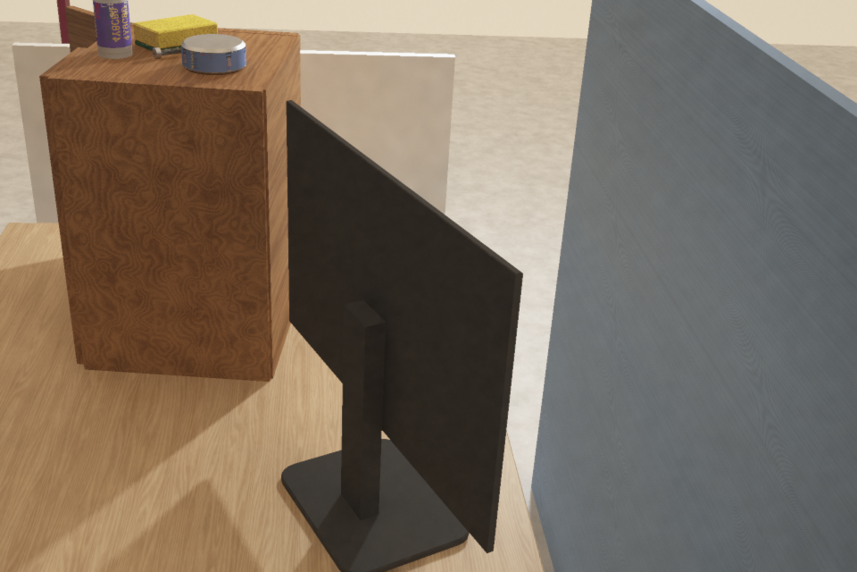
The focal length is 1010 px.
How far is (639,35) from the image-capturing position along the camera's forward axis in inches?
61.47

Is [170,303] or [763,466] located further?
[170,303]

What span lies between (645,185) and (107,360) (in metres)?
0.842

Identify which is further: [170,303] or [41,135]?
[41,135]

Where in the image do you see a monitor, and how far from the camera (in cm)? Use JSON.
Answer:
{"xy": [396, 357], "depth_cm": 110.6}

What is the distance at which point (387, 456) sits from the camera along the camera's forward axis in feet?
4.387

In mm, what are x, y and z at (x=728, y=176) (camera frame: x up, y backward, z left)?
(131, -1219, -360)

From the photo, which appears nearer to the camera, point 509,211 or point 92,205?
point 92,205

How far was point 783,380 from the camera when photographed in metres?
1.071

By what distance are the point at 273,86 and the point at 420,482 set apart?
55.4cm

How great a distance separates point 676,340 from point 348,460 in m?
0.490

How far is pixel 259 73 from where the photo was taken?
4.459 feet

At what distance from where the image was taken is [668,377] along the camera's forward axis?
4.683 feet

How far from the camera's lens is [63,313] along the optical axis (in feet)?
5.379

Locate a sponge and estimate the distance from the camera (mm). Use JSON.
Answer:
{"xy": [171, 31], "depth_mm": 1416}

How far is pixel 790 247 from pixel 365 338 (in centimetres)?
45.9

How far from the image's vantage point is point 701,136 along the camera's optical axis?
51.40 inches

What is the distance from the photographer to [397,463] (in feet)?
4.347

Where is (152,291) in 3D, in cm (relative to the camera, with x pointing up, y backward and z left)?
(-0.8, -143.3, 39.0)
